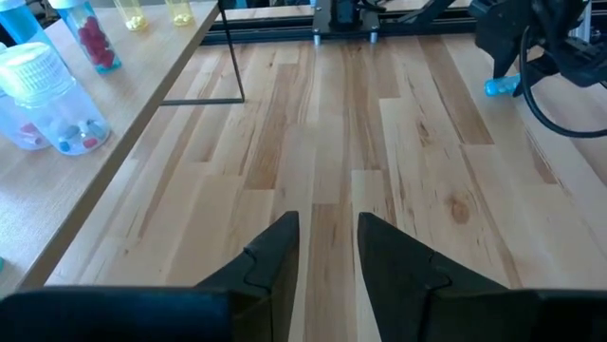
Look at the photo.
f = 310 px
(1) How far forward of the tool tip is the white cap at [34, 74], along the tool axis, in inches? Digits only.
Solution: 3.0
(2) gap between jaw tips and the light blue bottle at [500, 85], in inches? Digits only.
Solution: 17.2
(3) Need the left-right offset of the white cap at [34, 74] wrt the fingertips. Measure in inches.
Solution: 6.2 to the left
